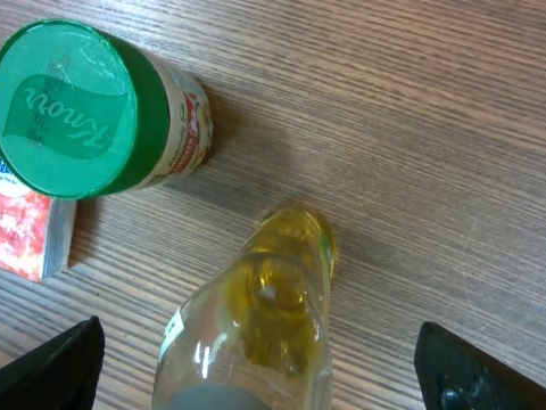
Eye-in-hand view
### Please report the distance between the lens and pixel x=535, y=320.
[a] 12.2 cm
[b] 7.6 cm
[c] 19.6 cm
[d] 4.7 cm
c

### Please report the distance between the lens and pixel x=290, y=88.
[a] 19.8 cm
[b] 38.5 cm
a

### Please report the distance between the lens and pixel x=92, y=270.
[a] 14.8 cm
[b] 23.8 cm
b

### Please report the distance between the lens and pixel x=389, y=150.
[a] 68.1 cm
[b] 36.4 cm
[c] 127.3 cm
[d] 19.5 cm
d

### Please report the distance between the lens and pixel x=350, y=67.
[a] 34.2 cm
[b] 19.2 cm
b

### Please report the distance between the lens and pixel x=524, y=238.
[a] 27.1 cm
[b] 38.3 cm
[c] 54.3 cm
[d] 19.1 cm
d

